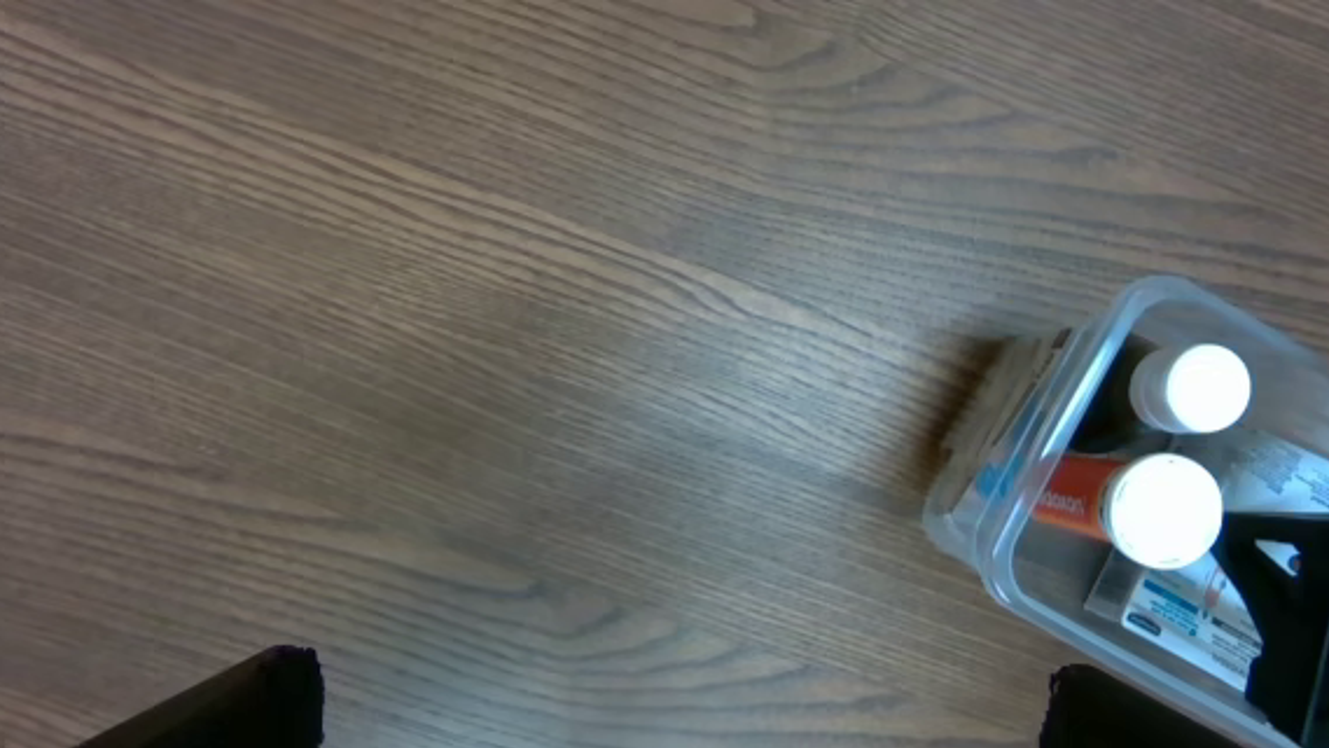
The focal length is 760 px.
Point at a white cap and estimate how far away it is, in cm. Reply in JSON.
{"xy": [1161, 499], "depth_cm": 22.2}
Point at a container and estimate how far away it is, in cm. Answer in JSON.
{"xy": [1038, 562], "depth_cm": 36.5}
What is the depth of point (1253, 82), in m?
0.366
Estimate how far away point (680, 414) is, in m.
0.353
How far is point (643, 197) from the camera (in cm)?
35.0
